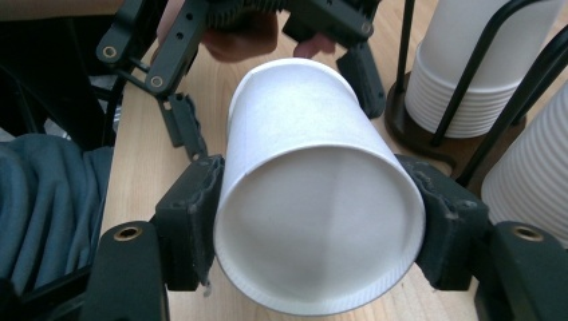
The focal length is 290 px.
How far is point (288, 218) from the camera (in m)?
0.071
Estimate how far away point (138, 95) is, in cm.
34.3
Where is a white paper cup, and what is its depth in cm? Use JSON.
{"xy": [320, 221], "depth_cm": 7.1}
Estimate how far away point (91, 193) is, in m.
0.286
